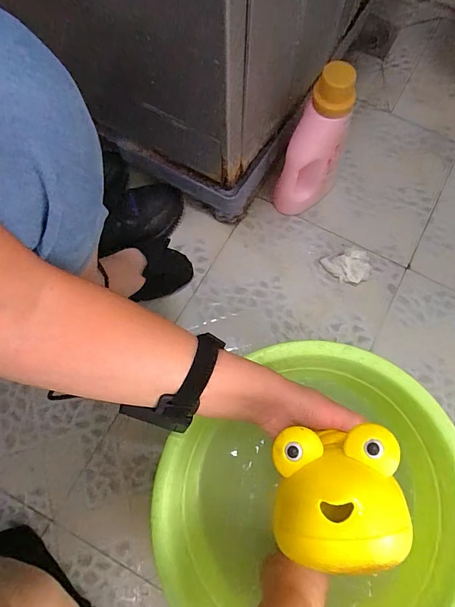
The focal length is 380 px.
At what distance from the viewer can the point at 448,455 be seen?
41.4 cm

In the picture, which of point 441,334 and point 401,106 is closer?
point 441,334

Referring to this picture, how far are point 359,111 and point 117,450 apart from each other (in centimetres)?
76.4

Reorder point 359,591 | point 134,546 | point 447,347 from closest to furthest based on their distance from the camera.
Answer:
1. point 359,591
2. point 134,546
3. point 447,347

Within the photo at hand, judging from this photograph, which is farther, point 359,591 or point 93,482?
point 93,482

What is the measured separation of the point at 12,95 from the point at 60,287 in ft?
0.401

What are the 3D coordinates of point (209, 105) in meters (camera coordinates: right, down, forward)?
(-0.018, -0.237, 0.465)

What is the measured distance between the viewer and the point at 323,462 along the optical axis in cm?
29.5

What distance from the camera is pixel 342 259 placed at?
2.061 feet

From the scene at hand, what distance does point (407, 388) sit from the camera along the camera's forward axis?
42.9 centimetres

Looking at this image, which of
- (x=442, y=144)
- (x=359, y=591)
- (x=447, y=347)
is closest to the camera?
(x=359, y=591)

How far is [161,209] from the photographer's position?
0.651 meters

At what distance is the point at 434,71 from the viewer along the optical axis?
0.788 metres

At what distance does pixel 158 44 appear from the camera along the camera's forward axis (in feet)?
1.356

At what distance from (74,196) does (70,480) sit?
1.513ft

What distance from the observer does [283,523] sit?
287 mm

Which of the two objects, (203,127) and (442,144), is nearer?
(203,127)

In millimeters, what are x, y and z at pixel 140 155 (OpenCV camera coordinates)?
(-139, -244, 651)

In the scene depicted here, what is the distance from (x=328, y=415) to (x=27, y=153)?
1.054ft

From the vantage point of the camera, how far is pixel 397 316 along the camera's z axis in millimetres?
618

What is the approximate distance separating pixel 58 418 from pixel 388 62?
95.1 cm

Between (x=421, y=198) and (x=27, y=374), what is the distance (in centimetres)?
68.8

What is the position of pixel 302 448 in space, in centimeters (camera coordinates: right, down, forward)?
(6.5, 12.1, 30.9)
